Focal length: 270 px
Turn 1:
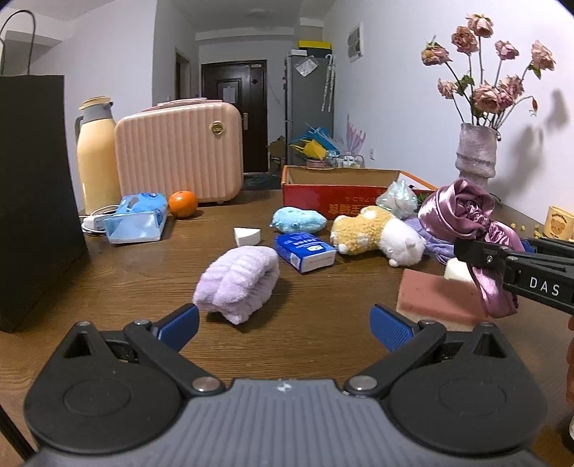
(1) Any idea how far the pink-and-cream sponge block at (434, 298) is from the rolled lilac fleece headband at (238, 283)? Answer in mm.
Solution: 189 mm
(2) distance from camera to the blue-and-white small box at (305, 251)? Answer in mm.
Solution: 339 mm
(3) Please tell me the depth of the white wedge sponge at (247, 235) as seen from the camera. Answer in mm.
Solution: 405 mm
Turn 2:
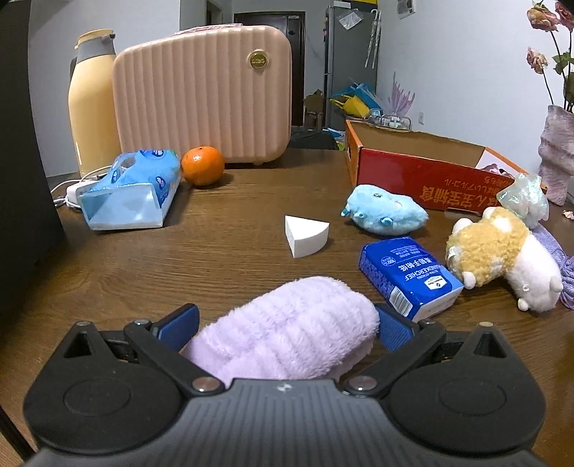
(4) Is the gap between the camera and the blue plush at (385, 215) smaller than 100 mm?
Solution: No
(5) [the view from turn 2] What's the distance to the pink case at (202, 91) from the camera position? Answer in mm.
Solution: 350 mm
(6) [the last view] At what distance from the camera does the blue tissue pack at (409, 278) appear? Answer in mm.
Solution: 176 mm
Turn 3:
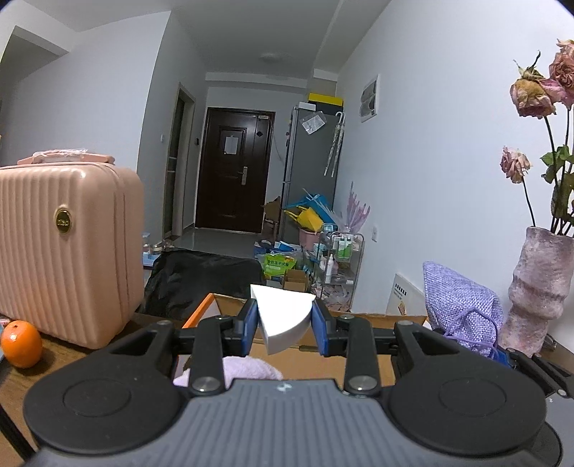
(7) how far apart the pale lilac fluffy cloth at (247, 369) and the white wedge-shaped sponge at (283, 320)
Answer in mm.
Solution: 86 mm
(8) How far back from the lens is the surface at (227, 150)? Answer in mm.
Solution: 4330 mm
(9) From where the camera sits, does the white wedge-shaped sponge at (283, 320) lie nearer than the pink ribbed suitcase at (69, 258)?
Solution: Yes
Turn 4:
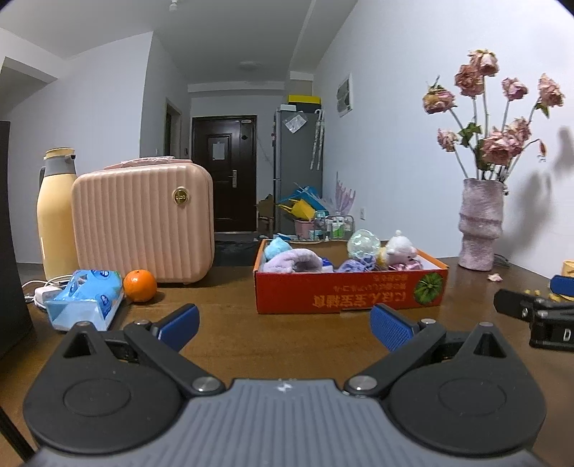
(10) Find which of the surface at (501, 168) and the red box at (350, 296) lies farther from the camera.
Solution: The surface at (501, 168)
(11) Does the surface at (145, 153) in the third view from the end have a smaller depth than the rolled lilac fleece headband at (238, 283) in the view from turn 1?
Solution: No
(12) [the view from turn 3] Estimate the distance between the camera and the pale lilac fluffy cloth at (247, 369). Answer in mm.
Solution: 188 mm
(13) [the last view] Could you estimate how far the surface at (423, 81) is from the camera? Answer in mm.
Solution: 1030 mm
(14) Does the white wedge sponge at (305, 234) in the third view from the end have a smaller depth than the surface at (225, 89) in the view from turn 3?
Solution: Yes
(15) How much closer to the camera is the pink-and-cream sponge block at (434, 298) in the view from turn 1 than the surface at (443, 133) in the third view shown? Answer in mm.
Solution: 745 mm
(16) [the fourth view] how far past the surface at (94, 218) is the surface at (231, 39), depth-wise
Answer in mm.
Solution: 2086 mm
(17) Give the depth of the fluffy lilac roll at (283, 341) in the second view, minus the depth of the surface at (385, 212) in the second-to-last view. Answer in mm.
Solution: -1475 mm
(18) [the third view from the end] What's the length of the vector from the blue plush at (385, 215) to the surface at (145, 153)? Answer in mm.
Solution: 302 mm
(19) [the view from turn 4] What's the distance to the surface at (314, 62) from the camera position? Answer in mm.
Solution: 2963 mm
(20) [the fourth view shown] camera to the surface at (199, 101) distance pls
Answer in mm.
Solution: 4227 mm
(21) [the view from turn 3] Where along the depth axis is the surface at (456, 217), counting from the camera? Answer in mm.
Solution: 900 mm
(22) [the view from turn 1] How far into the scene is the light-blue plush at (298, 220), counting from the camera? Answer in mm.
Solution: 430 mm
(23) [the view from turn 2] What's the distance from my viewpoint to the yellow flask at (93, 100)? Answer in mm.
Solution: 352 mm
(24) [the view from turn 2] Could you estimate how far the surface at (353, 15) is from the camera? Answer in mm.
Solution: 2020 mm
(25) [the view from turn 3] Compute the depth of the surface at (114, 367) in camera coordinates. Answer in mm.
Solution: 57 mm
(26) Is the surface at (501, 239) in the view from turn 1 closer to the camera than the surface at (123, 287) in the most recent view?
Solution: Yes
